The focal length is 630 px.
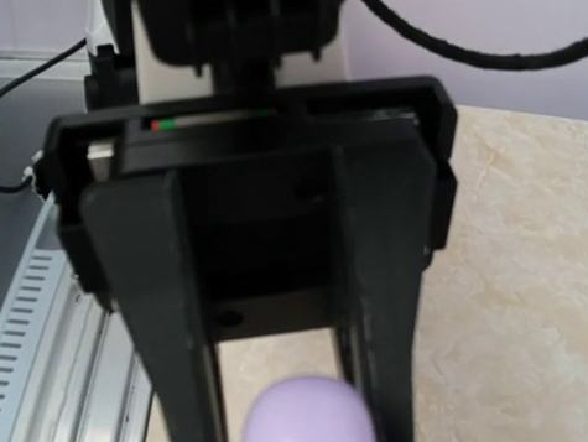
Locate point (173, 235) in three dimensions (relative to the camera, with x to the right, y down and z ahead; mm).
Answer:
(-24, 3, 124)

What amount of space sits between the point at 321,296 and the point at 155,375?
0.065 meters

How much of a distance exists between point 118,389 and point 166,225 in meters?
0.335

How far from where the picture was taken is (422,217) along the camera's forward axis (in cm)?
12.8

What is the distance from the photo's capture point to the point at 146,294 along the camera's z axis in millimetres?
119

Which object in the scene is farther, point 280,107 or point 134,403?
point 134,403

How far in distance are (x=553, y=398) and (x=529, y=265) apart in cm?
13.5

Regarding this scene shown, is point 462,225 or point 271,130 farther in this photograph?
point 462,225

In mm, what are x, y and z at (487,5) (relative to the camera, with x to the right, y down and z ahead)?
(218, -244, 678)

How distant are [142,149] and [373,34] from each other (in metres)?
0.609

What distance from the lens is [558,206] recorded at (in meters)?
0.603

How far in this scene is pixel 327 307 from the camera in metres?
0.171

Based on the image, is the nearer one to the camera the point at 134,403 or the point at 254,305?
the point at 254,305

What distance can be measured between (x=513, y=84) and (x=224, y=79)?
26.23 inches

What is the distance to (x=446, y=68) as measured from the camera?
2.422 ft

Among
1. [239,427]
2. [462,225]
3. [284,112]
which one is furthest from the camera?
[462,225]

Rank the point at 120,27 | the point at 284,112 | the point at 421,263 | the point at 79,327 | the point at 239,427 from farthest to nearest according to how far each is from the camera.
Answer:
the point at 79,327 > the point at 239,427 > the point at 120,27 > the point at 284,112 > the point at 421,263

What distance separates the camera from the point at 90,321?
18.14 inches

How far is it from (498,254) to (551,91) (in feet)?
1.045

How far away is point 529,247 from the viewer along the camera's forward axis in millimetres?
557

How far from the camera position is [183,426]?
0.109m

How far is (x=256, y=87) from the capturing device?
0.163 m

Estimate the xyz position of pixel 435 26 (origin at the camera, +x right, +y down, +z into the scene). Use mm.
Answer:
(161, -223, 699)
